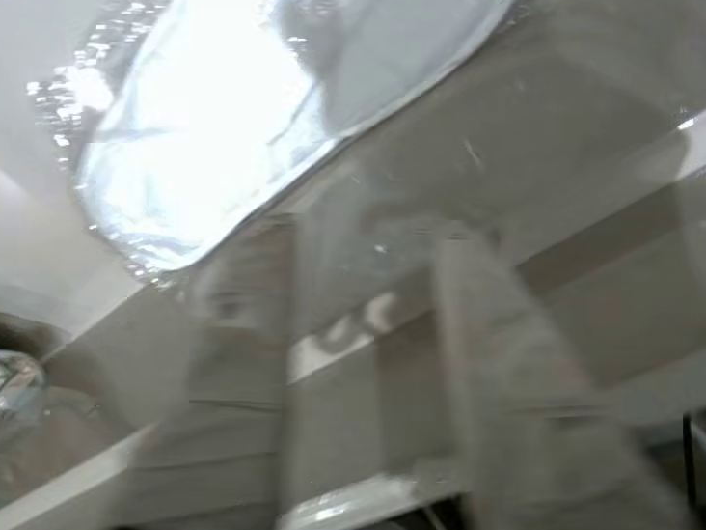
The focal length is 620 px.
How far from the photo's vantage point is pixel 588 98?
259 millimetres

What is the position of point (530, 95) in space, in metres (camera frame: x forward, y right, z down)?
(0.268, 0.075, -0.072)

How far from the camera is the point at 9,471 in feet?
1.464

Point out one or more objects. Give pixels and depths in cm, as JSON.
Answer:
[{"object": "slipper", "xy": [293, 71], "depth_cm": 26.9}]

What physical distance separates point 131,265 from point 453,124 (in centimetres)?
22.3

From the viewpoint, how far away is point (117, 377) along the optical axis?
1.339ft

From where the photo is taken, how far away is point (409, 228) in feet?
0.979

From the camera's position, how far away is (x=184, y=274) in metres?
0.355

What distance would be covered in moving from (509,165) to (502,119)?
0.067 feet

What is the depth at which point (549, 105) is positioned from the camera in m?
0.266

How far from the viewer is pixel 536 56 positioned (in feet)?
0.865

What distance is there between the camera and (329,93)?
0.273 m

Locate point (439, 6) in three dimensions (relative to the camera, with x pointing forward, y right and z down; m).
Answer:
(0.247, 0.033, -0.101)

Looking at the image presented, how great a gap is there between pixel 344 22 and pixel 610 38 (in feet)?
0.346

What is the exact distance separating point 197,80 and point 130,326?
0.638 ft
